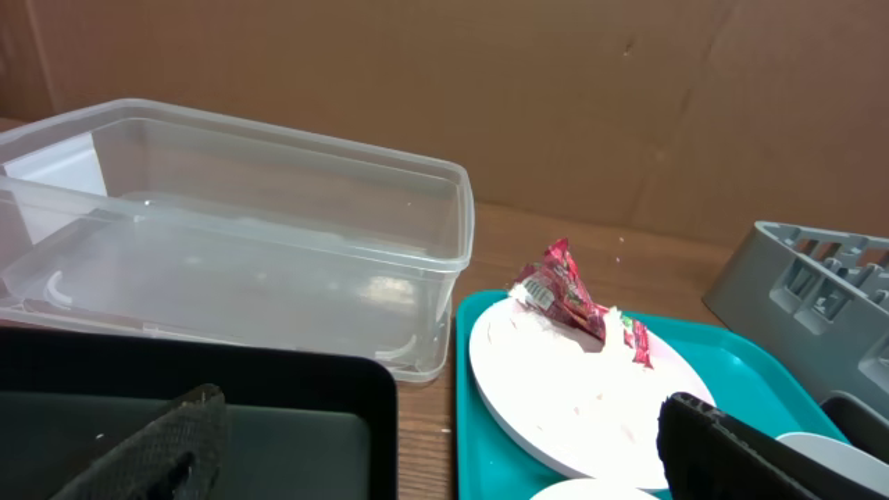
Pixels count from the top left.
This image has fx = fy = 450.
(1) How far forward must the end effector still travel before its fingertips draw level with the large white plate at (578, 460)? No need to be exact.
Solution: 0.13 metres
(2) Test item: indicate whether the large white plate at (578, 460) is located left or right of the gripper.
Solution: right
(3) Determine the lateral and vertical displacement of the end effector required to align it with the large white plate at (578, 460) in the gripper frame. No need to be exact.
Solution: right 0.08 metres / down 0.17 metres
